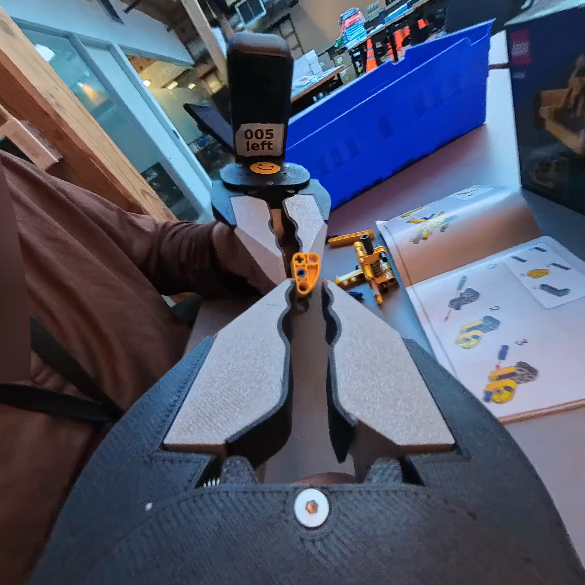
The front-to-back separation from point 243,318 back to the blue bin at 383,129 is 266 mm.
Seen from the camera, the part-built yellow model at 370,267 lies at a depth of 236 mm.
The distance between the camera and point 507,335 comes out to 161 mm.
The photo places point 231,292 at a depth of 368 mm.
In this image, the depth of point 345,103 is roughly 530 mm.
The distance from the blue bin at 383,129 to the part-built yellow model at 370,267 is 235 mm.
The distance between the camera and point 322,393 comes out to 200 mm.
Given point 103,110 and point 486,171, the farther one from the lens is point 103,110.
